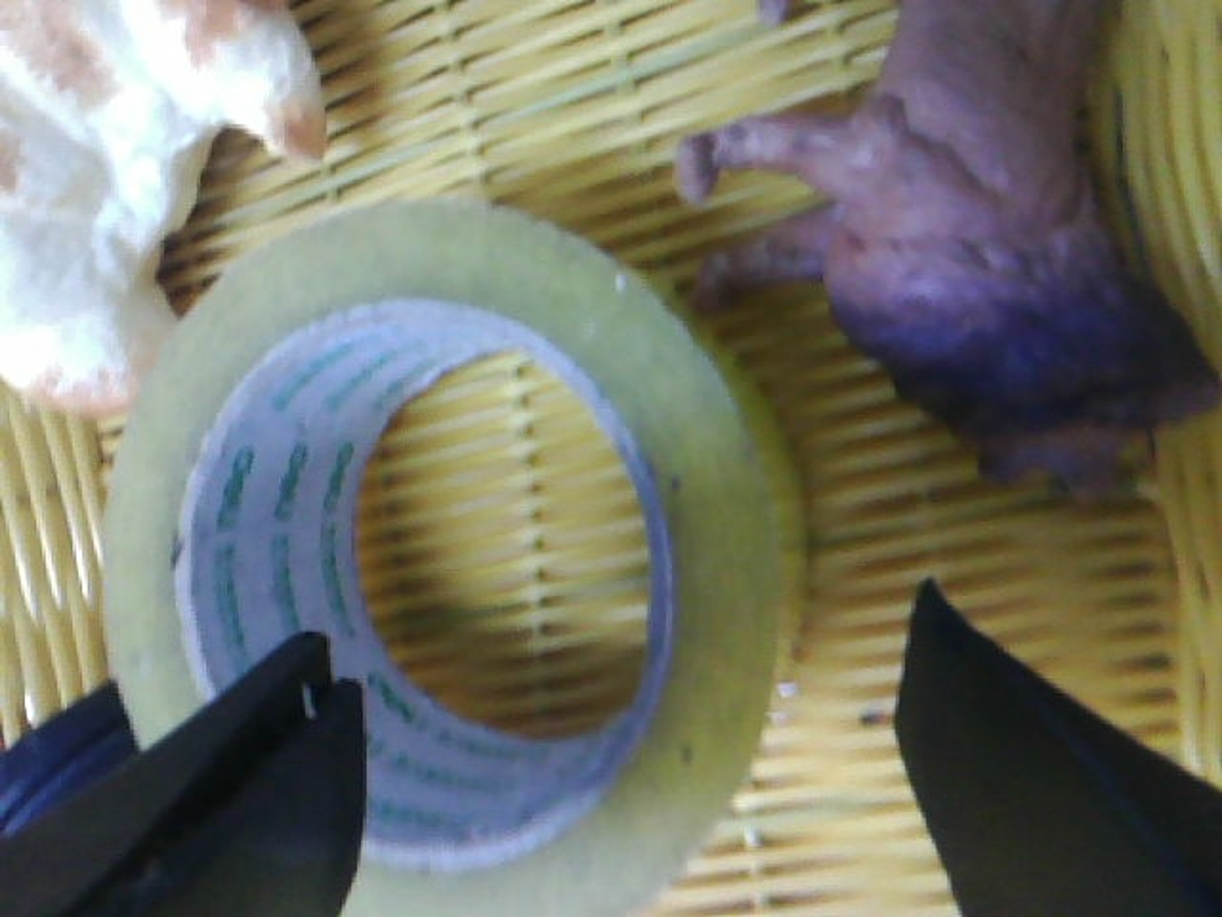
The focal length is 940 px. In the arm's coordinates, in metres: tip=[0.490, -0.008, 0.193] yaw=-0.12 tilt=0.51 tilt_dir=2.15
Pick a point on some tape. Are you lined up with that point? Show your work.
Tape: pixel (273, 392)
Spot straight below the gripper: (662, 670)
Error right in the image ≈ -0.064 m
Error up in the image ≈ 0.042 m
Image right, in the arm's axes = (cos(yaw), sin(yaw)) = (cos(-0.12), sin(-0.12)) = (0.993, -0.120)
Image up, in the arm's axes = (-sin(yaw), cos(yaw)) = (0.120, 0.993)
Move = error right · image right + error up · image up = -0.064 · (0.993, -0.120) + 0.042 · (0.120, 0.993) = (-0.059, 0.049) m
Target = tip + move = (0.490, -0.008) + (-0.059, 0.049) = (0.431, 0.041) m
Length of the move = √((-0.059)² + 0.049²) = 0.077 m
Lined up (within 0.02 m)? 0.077 ≥ 0.02, so no
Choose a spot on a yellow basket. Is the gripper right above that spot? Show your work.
Yellow basket: pixel (541, 106)
Spot straight below the gripper: (662, 670)
Error right in the image ≈ -0.035 m
Error up in the image ≈ 0.099 m
Image right, in the arm's axes = (cos(yaw), sin(yaw)) = (cos(-0.12), sin(-0.12)) = (0.993, -0.120)
Image up, in the arm's axes = (-sin(yaw), cos(yaw)) = (0.120, 0.993)
Move = error right · image right + error up · image up = -0.035 · (0.993, -0.120) + 0.099 · (0.120, 0.993) = (-0.023, 0.103) m
Target = tip + move = (0.490, -0.008) + (-0.023, 0.103) = (0.467, 0.095) m
Length of the move = √((-0.023)² + 0.103²) = 0.106 m
Lined up (within 0.02 m)? 0.106 ≥ 0.02, so no
